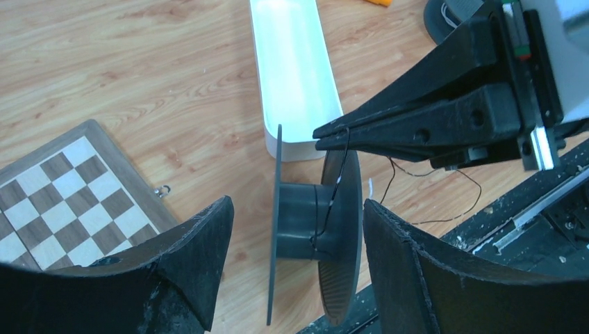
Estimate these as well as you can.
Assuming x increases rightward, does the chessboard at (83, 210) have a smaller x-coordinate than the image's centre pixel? Yes
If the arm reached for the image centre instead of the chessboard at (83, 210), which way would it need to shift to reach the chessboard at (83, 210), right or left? Left
